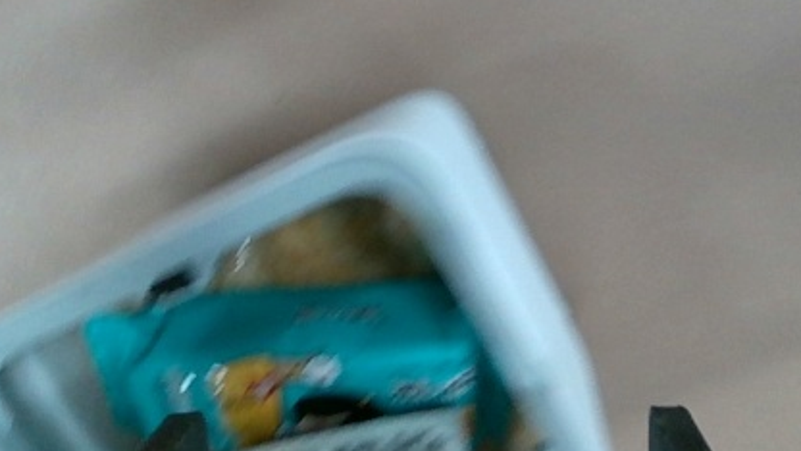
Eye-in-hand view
From the camera's view, to sweep the teal packet seen at column 272, row 361 away from the gripper, do you sweep to the right?
No
If the right side of the image is trimmed away right up to the gripper, is the teal packet seen at column 272, row 361 removed?
No
Which way should the container seen at column 20, row 399 be pushed to move it toward the nearest side edge of the photo, left or right?
Left
